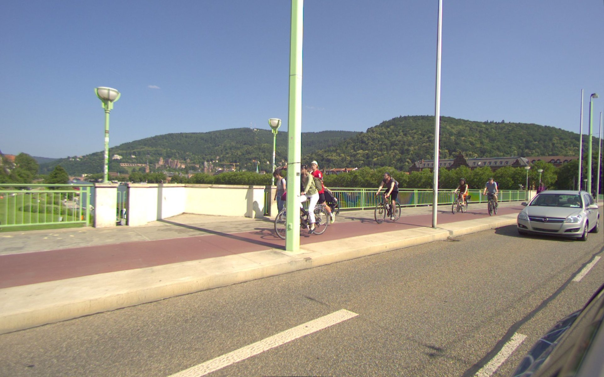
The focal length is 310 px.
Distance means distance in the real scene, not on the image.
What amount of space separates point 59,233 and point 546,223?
13125mm

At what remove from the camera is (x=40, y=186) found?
7.32 meters

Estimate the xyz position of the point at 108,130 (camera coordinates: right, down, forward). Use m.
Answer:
(-4.95, -1.37, 8.15)

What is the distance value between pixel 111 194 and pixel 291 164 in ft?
16.6

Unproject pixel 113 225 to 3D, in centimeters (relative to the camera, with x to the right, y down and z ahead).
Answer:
(-478, 101, 809)

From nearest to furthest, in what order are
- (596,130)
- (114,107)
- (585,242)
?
(114,107)
(585,242)
(596,130)

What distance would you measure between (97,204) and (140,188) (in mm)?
1057

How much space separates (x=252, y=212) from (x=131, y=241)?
4.78 meters

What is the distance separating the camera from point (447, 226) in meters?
10.2

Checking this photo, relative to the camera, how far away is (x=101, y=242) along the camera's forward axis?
20.5ft

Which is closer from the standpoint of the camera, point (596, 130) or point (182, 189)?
point (182, 189)

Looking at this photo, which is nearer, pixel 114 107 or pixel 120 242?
pixel 120 242

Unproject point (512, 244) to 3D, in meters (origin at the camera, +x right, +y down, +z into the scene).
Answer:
(5.69, 1.52, 8.27)

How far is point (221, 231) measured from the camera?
26.2 feet

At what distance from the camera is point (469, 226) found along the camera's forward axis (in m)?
10.5

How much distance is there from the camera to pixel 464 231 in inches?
397

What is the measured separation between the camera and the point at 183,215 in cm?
1077

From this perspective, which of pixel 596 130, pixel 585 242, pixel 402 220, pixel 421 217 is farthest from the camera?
pixel 596 130

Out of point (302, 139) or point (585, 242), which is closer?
point (302, 139)

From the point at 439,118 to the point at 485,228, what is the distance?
429 cm

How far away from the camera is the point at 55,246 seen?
5758 mm

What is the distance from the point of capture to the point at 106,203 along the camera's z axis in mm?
7979

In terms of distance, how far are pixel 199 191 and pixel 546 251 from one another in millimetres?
10235
